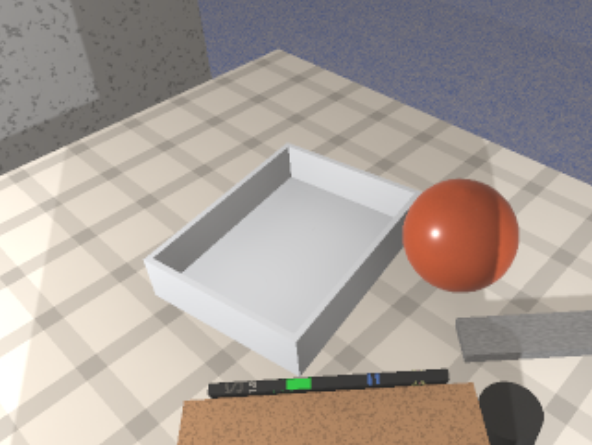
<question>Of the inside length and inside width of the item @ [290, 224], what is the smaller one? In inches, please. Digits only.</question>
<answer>4</answer>
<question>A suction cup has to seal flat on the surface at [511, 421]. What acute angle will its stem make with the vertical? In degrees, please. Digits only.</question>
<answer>0</answer>
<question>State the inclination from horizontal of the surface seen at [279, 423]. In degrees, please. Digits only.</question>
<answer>0</answer>
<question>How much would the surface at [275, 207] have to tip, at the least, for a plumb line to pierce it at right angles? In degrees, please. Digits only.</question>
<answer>1</answer>
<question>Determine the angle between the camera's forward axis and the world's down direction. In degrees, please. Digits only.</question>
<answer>48</answer>
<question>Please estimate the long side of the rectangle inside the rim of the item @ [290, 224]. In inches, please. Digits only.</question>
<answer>5</answer>
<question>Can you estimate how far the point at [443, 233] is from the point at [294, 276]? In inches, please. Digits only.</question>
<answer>4</answer>
